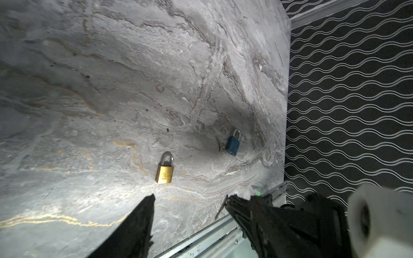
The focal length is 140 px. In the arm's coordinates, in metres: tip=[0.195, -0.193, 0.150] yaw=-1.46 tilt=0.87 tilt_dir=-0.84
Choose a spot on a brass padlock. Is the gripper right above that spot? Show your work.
Brass padlock: at (165, 171)
Going straight down, the gripper lands at: (128, 161)
Offset right in the image ≈ 0.050 m
Offset up in the image ≈ -0.023 m
Image right, in the arm's axes = (cos(yaw), sin(yaw)) = (cos(-1.46), sin(-1.46)) = (0.111, -0.994)
Image up, in the arm's axes = (-sin(yaw), cos(yaw)) = (0.994, 0.111)
Move = offset right · image right + offset up · image up = 0.050 · (0.111, -0.994) + (-0.023) · (0.994, 0.111) = (-0.017, -0.052) m
Target = tip + move = (0.195, -0.193) + (-0.017, -0.052) = (0.178, -0.245) m
Length of the move = √((-0.017)² + (-0.052)²) = 0.055 m
Lined up (within 0.02 m)? 0.055 ≥ 0.02, so no
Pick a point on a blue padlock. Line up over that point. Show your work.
Blue padlock: at (233, 143)
Going straight down, the gripper lands at: (128, 161)
Offset right in the image ≈ 0.230 m
Offset up in the image ≈ 0.000 m
Image right, in the arm's axes = (cos(yaw), sin(yaw)) = (cos(-1.46), sin(-1.46)) = (0.111, -0.994)
Image up, in the arm's axes = (-sin(yaw), cos(yaw)) = (0.994, 0.111)
Move = offset right · image right + offset up · image up = 0.230 · (0.111, -0.994) + 0.000 · (0.994, 0.111) = (0.026, -0.229) m
Target = tip + move = (0.195, -0.193) + (0.026, -0.229) = (0.221, -0.422) m
Length of the move = √(0.026² + (-0.229)²) = 0.230 m
Lined up to begin with (within 0.02 m)? 0.230 ≥ 0.02, so no
